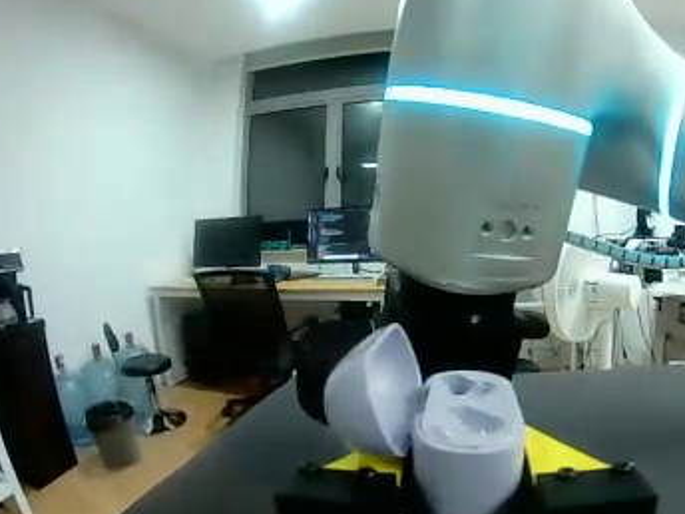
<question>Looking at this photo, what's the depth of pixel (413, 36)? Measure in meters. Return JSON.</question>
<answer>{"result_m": 0.15}</answer>
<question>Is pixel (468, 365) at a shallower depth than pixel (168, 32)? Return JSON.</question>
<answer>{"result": true}</answer>
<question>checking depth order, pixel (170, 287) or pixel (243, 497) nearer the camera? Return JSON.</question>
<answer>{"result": "pixel (243, 497)"}</answer>
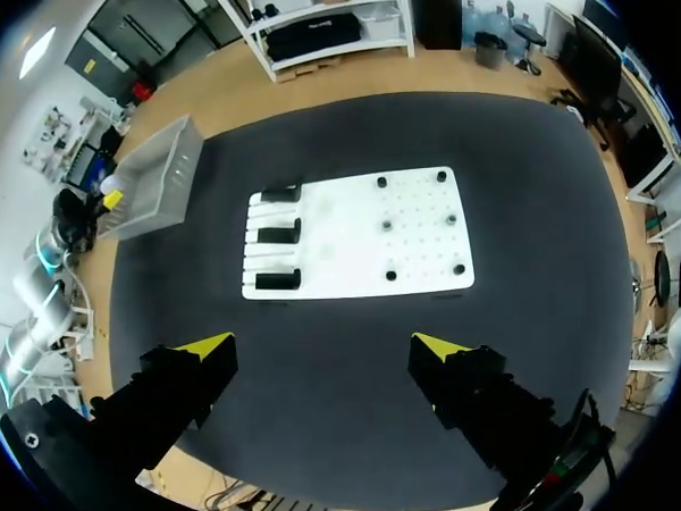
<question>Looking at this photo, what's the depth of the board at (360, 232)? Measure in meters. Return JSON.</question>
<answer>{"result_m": 0.29}</answer>
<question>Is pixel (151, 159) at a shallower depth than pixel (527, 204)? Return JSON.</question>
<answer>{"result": false}</answer>
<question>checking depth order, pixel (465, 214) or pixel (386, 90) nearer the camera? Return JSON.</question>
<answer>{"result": "pixel (465, 214)"}</answer>
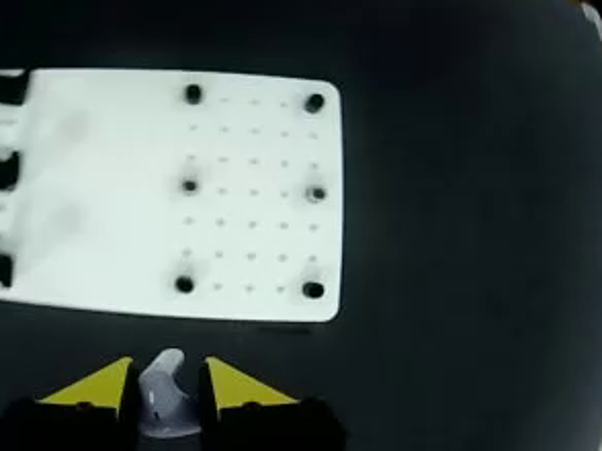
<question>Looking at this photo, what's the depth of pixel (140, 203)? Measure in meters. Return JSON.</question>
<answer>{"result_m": 0.25}</answer>
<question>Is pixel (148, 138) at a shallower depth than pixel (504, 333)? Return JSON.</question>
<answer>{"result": true}</answer>
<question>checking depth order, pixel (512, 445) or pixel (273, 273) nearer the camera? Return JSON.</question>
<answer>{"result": "pixel (273, 273)"}</answer>
